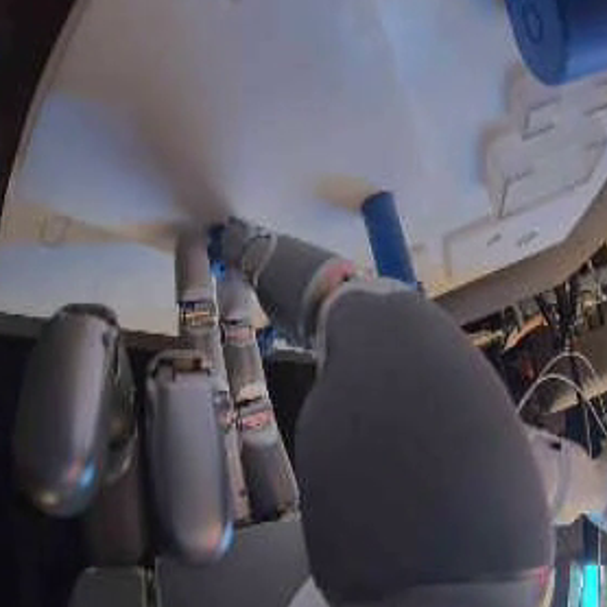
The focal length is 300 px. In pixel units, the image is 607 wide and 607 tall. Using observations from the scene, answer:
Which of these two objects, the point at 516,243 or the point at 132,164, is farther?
the point at 516,243

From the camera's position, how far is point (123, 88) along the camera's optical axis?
69 mm

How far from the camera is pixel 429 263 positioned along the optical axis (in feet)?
0.804

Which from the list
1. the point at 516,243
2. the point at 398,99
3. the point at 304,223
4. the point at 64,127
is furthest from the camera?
the point at 516,243

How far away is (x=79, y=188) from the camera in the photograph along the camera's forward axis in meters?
0.090

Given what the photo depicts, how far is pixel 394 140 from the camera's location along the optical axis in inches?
4.66

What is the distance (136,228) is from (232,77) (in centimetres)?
7.2

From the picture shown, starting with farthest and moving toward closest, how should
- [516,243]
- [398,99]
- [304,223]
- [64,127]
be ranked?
[516,243] → [304,223] → [398,99] → [64,127]

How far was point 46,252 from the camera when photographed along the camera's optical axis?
10.8cm

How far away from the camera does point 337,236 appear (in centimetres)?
17.6

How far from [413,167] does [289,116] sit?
0.229 feet

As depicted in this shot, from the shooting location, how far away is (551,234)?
0.255m

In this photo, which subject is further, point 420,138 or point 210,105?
point 420,138

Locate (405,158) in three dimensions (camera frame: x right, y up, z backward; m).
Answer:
(0.047, 0.056, -0.129)

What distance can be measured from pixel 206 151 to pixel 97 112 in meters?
0.040

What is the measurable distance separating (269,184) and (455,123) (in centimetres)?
8.6

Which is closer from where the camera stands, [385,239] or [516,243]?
[385,239]

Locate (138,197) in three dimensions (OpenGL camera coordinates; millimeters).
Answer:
(-66, 36, -107)

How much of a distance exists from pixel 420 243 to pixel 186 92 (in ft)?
0.588

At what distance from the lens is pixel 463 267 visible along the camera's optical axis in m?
0.272

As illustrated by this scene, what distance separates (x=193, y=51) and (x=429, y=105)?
3.46 inches

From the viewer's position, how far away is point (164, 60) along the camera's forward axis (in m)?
0.068

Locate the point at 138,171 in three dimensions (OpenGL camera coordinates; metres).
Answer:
(-0.061, 0.041, -0.096)
